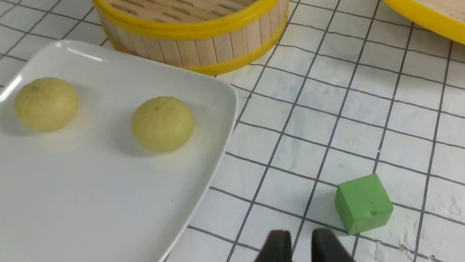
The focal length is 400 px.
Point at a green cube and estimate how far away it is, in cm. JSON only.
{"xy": [364, 204], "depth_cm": 30.8}
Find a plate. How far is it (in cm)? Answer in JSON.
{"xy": [205, 101], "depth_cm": 40.3}
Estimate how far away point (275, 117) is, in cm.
40.3
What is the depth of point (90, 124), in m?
0.394
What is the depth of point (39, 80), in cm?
37.7
